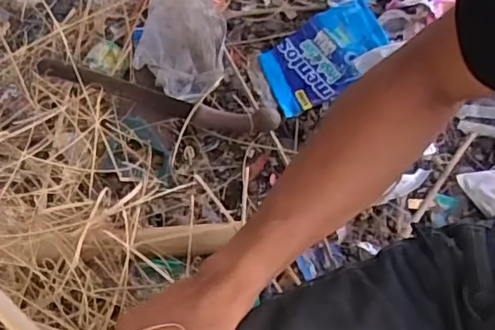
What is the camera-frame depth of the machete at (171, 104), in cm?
86.3
